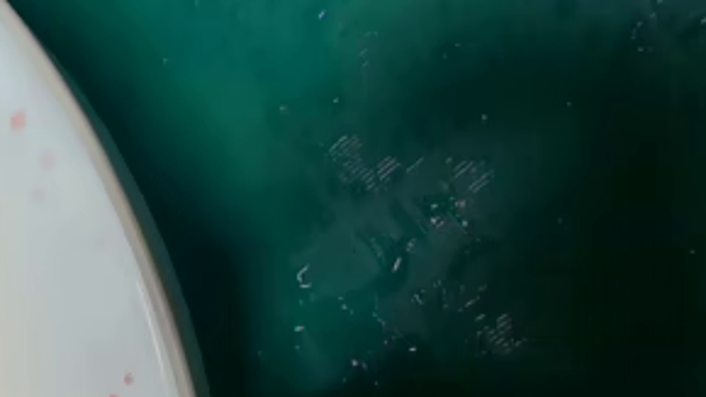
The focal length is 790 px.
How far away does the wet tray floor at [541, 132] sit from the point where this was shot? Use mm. ~90 mm
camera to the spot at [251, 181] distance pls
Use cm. ~9.8 cm
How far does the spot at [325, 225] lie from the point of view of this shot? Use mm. ~96 mm
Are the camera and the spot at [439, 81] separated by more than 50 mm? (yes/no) Yes
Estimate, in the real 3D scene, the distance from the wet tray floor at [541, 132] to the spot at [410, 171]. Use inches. ~0.6 in
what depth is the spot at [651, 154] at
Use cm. ~8.8 cm
